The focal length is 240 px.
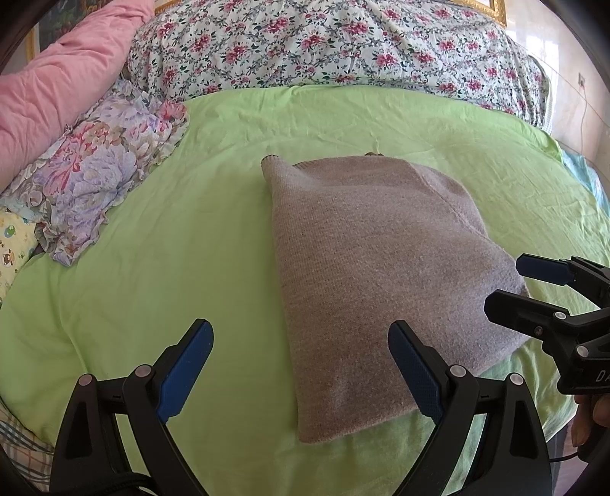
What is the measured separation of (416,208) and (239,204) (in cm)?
21.6

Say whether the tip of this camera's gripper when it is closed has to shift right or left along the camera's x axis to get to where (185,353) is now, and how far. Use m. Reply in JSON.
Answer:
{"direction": "left", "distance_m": 0.045}

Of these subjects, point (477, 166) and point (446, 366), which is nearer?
point (446, 366)

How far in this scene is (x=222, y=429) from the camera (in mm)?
139

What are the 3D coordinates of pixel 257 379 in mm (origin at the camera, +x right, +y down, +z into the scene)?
(-34, 98, 166)

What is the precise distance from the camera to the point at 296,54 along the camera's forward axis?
389 mm

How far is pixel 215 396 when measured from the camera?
0.157 meters

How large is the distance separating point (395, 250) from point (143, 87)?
674 millimetres

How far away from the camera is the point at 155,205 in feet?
1.073

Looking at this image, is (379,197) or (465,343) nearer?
(465,343)

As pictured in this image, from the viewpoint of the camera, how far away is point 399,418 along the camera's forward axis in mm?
134

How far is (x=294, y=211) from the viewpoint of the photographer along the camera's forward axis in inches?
7.91

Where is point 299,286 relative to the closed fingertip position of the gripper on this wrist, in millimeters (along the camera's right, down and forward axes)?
(0, -13, 36)

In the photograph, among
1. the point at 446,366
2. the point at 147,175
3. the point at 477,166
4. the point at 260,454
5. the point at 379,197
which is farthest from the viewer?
the point at 147,175

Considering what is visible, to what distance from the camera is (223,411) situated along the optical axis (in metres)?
0.149

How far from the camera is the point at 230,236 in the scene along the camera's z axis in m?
0.265

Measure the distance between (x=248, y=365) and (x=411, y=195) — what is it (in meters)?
0.218

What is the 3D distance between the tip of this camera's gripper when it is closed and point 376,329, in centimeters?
5.0

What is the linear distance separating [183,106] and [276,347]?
56.2 cm

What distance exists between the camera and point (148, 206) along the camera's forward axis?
32.7 cm

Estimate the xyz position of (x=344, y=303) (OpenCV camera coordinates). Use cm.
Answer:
(2.8, 3.1, 14.7)

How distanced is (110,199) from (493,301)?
1.802ft

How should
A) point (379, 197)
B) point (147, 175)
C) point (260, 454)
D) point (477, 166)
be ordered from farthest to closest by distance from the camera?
point (147, 175) > point (477, 166) > point (379, 197) > point (260, 454)

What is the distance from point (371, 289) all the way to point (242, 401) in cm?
13.0

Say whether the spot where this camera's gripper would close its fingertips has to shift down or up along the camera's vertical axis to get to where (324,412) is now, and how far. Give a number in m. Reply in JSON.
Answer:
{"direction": "down", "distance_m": 0.063}

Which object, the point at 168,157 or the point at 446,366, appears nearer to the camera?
the point at 446,366

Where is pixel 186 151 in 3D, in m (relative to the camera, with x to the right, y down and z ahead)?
(-0.245, -0.222, 0.427)
